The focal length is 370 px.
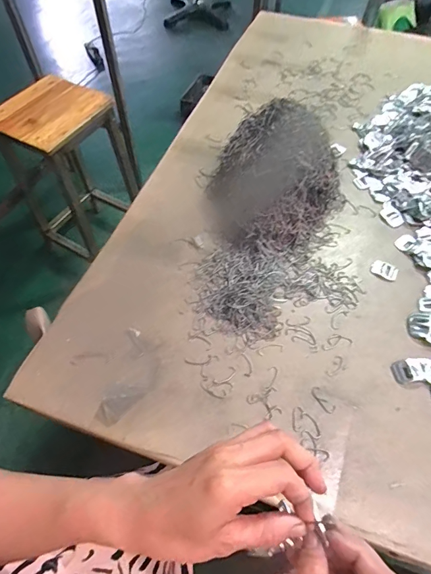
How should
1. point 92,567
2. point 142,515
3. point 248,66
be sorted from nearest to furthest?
point 142,515
point 92,567
point 248,66

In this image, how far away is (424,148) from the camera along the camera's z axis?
675 mm

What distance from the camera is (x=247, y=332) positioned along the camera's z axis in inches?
20.12

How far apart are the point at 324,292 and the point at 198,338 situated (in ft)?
0.664

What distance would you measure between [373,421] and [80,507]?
34.3 centimetres

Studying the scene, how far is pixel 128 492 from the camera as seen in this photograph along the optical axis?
0.873 ft

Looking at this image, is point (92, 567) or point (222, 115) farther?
point (222, 115)

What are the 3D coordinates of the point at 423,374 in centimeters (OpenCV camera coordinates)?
(26.9, 11.4, 47.5)

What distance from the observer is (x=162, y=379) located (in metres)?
0.475

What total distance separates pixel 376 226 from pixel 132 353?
1.489 ft

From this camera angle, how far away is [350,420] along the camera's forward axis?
448 millimetres

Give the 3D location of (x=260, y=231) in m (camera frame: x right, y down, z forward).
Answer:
(0.072, -0.089, 0.587)

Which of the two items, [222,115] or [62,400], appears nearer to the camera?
[62,400]

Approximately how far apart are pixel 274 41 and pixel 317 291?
776 millimetres

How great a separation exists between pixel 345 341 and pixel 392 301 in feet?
0.344

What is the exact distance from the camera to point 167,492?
0.813ft

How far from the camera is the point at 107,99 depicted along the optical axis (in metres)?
1.157

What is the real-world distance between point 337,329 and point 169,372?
0.240m

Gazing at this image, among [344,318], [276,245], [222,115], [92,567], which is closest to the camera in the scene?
[92,567]

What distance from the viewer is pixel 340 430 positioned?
1.449ft

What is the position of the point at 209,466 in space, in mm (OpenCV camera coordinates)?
(-4, 121, 247)

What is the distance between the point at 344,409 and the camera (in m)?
0.456

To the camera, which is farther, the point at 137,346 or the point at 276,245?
the point at 276,245
